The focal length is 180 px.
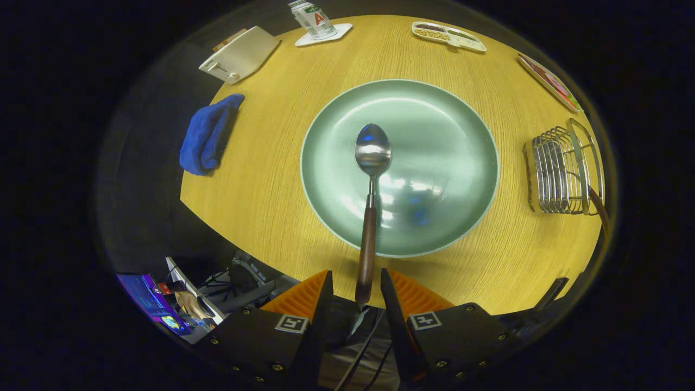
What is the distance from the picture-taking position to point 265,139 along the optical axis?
0.797 feet

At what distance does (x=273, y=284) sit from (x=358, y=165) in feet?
4.51

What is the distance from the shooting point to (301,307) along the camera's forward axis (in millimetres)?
85

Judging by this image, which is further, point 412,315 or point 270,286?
point 270,286

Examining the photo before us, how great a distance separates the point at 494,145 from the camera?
0.399 feet

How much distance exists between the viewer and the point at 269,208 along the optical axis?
9.29 inches

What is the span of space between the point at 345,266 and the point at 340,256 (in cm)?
1.6

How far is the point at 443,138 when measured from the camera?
0.526 feet

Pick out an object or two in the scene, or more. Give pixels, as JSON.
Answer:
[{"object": "lit screen", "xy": [151, 304]}, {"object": "white coaster", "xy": [342, 30]}]

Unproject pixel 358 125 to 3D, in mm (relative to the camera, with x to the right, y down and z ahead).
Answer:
(7, -103, 188)

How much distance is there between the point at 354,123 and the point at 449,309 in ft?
0.71

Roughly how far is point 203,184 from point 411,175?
43.2cm

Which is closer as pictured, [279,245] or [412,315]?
[412,315]

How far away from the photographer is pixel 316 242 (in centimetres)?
21.1

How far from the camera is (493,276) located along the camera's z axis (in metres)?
0.14

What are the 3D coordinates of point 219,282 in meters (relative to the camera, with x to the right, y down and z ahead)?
(-1.217, 0.841, 1.123)

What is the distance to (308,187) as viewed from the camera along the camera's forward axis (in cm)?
18.4

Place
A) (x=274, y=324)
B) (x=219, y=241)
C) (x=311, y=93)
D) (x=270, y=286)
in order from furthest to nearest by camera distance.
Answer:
(x=270, y=286) > (x=219, y=241) > (x=311, y=93) > (x=274, y=324)
